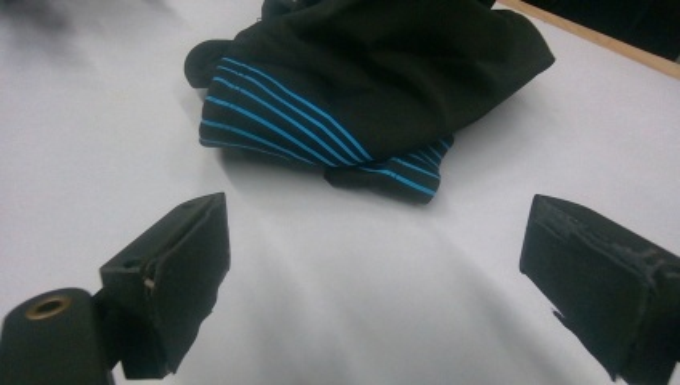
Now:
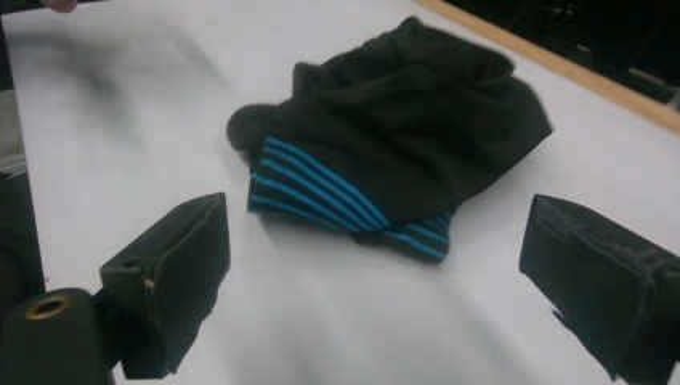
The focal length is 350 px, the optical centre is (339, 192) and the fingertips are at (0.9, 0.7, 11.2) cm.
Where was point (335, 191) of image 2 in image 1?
[304, 118]
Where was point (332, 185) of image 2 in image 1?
[299, 110]
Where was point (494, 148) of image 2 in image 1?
[491, 69]
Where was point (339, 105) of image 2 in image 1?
[308, 24]
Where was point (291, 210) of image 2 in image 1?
[250, 138]
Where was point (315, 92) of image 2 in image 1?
[282, 16]
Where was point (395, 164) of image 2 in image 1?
[374, 88]
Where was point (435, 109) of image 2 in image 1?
[420, 19]
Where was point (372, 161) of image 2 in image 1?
[347, 84]
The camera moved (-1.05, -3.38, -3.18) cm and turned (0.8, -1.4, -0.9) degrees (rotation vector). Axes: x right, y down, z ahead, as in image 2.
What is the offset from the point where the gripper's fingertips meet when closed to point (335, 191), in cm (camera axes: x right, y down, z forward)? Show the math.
Same point in image 1: (304, 118)
Lens distortion: small
Without the rotation = (304, 118) rotated by (-0.8, 1.4, 0.9) degrees = (314, 123)
Shift in y = 123 - 191 = -68 px
Pixels from centre = 123 - 192 = -69 px
Depth = (focal length · move down - pixels from centre · move ahead) / shift = (350 · (-3.38) - (-69) · (-3.18)) / (-68) = (-1183 - 219.42) / (-68) = -1402.42 / (-68) = 20.6 cm
Right of the camera = (x - centre x) · depth / focal length = (335 - 339) · 20.6 / 350 = -0.2 cm
Down from the camera = (y - centre y) · depth / focal length = (191 - 192) · 20.6 / 350 = -0.1 cm
Offset = (right, down, depth) - fingertips = (-0.2, -0.1, 20.6) - (0.9, 0.7, 11.2) = (-1.1, -0.8, 9.4) cm
If I closed now, would that point be between the fingertips? no
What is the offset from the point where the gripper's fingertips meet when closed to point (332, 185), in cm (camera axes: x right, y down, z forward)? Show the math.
Same point in image 1: (299, 110)
Lens distortion: small
Without the rotation = (299, 110) rotated by (-0.8, 1.4, 0.9) degrees = (309, 115)
Shift in y = 115 - 185 = -70 px
Pixels from centre = 115 - 192 = -77 px
Depth = (focal length · move down - pixels from centre · move ahead) / shift = (350 · (-3.38) - (-77) · (-3.18)) / (-70) = (-1183 - 244.86) / (-70) = -1427.86 / (-70) = 20.4 cm
Right of the camera = (x - centre x) · depth / focal length = (332 - 339) · 20.4 / 350 = -0.4 cm
Down from the camera = (y - centre y) · depth / focal length = (185 - 192) · 20.4 / 350 = -0.4 cm
Offset = (right, down, depth) - fingertips = (-0.4, -0.4, 20.4) - (0.9, 0.7, 11.2) = (-1.3, -1.1, 9.2) cm
If I closed now, would that point be between the fingertips? no
